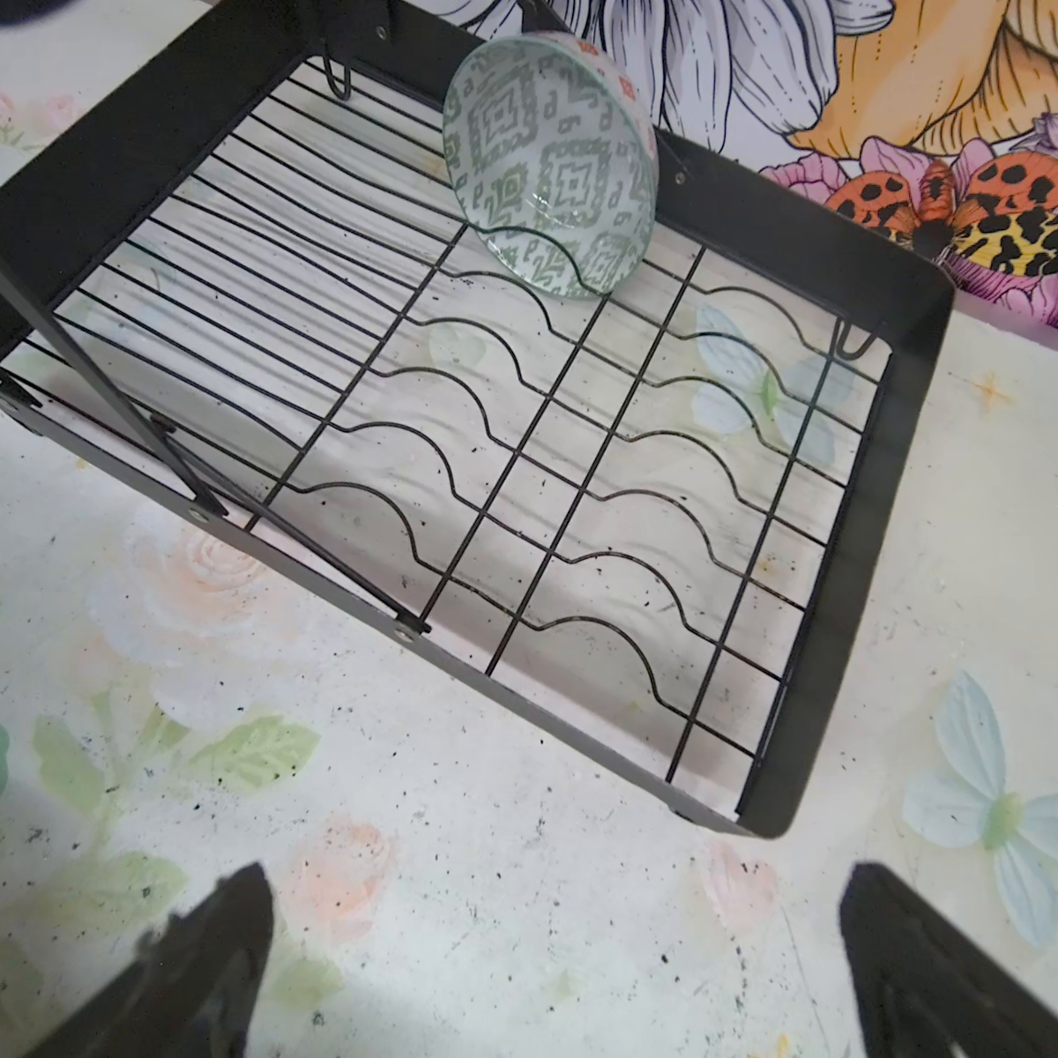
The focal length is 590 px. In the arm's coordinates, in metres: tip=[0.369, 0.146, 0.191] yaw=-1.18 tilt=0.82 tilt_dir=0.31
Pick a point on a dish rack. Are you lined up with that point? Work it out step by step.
Dish rack: at (585, 494)
Where the gripper would land if it went straight down: (519, 829)
Error right in the image ≈ 0.030 m
Error up in the image ≈ 0.144 m
Image right, in the arm's axes = (cos(yaw), sin(yaw)) = (cos(-1.18), sin(-1.18)) = (0.381, -0.925)
Image up, in the arm's axes = (-sin(yaw), cos(yaw)) = (0.925, 0.381)
Move = error right × image right + error up × image up = 0.030 × (0.381, -0.925) + 0.144 × (0.925, 0.381) = (0.145, 0.027) m
Goal = tip + move = (0.369, 0.146) + (0.145, 0.027) = (0.514, 0.173) m
Distance to move = √(0.145² + 0.027²) = 0.147 m
Lined up (within 0.02 m)? 0.147 ≥ 0.02, so no
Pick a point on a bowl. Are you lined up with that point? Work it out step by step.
Bowl: at (550, 152)
Where the gripper would land if it went straight down: (519, 829)
Error right in the image ≈ 0.011 m
Error up in the image ≈ 0.331 m
Image right, in the arm's axes = (cos(yaw), sin(yaw)) = (cos(-1.18), sin(-1.18)) = (0.381, -0.925)
Image up, in the arm's axes = (-sin(yaw), cos(yaw)) = (0.925, 0.381)
Move = error right × image right + error up × image up = 0.011 × (0.381, -0.925) + 0.331 × (0.925, 0.381) = (0.310, 0.116) m
Goal = tip + move = (0.369, 0.146) + (0.310, 0.116) = (0.679, 0.262) m
Distance to move = √(0.310² + 0.116²) = 0.331 m
Lined up (within 0.02 m)? 0.331 ≥ 0.02, so no
